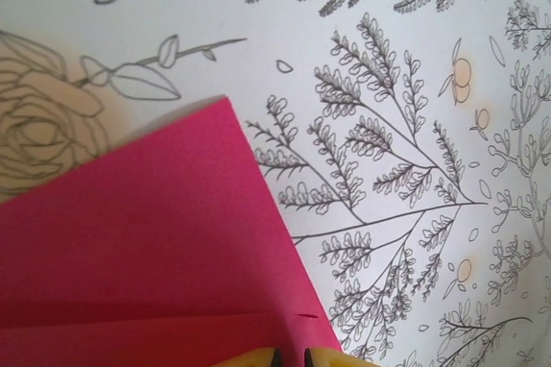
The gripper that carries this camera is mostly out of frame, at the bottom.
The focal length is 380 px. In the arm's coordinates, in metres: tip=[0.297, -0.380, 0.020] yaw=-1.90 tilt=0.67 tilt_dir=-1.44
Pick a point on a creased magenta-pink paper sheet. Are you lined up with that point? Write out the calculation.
Creased magenta-pink paper sheet: pixel (146, 268)
Spot straight below the gripper: (287, 359)
Error right in the image ≈ -0.032 m
Error up in the image ≈ 0.030 m
Image right, in the arm's axes = (cos(yaw), sin(yaw)) = (cos(-1.90), sin(-1.90)) = (-0.323, -0.946)
Image up, in the arm's axes = (-sin(yaw), cos(yaw)) = (0.946, -0.323)
Move = error right * image right + error up * image up = -0.032 * (-0.323, -0.946) + 0.030 * (0.946, -0.323) = (0.039, 0.021) m
Goal = tip + move = (0.297, -0.380) + (0.039, 0.021) = (0.336, -0.359) m
Length of the move = sqrt(0.039^2 + 0.021^2) = 0.044 m
Lined up (within 0.02 m)? 0.044 >= 0.02, so no
